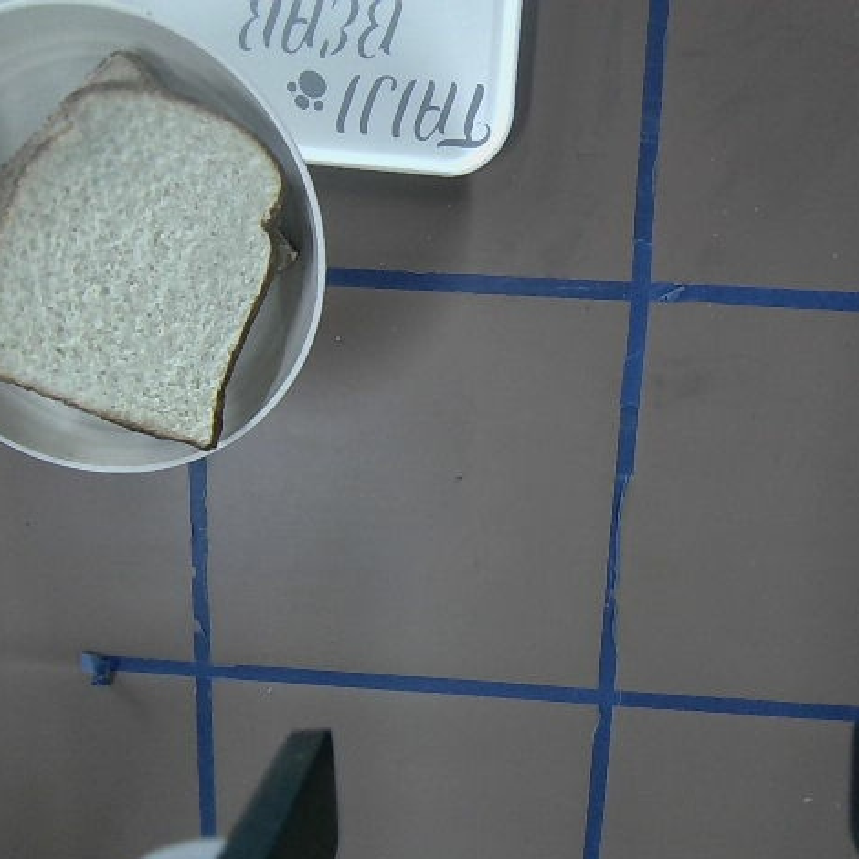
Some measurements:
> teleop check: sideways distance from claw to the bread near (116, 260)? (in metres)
0.160 left
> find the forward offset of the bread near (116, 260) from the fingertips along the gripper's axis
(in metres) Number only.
0.158
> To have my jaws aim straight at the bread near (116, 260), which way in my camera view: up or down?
up
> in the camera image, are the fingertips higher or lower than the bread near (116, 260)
lower
